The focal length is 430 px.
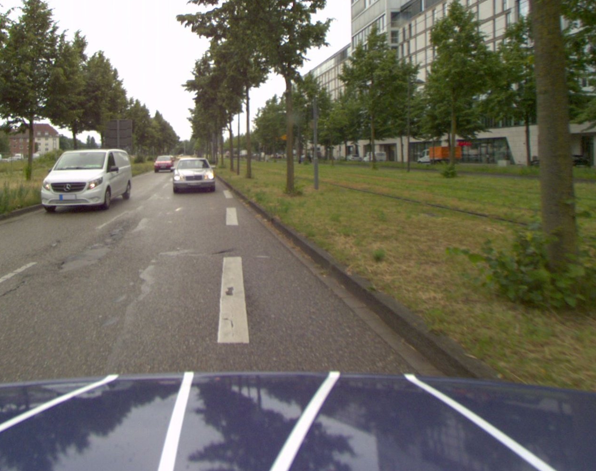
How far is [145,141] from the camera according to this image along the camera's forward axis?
69.6 metres

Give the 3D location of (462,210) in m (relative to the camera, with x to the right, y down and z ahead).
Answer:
(4.22, -0.78, 13.18)

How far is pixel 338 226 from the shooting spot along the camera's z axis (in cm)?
970

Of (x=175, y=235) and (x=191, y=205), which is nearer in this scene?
(x=175, y=235)

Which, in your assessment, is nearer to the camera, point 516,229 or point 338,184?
point 516,229

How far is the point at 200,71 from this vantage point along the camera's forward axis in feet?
100

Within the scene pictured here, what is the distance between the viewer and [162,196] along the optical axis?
16.6m

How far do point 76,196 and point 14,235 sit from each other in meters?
2.61

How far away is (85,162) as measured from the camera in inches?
506

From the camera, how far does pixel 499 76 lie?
24.9m

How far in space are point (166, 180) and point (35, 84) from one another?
9670 millimetres

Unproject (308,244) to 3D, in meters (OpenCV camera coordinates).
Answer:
(0.09, 0.14, 7.78)

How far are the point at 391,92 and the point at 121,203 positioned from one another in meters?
24.1

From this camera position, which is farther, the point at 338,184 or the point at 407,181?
the point at 407,181

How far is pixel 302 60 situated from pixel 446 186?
999cm

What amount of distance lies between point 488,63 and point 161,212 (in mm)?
19155

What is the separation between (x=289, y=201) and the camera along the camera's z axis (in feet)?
45.0

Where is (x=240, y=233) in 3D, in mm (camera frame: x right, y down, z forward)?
(-1323, -21, 9617)

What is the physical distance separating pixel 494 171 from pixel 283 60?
27.5 m

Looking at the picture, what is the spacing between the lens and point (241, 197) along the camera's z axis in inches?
610

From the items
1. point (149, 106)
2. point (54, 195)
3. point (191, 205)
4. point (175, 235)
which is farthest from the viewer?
point (149, 106)

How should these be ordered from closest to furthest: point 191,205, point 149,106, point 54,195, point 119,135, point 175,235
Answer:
point 175,235 < point 54,195 < point 191,205 < point 119,135 < point 149,106

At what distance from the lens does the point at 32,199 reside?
12.5 m
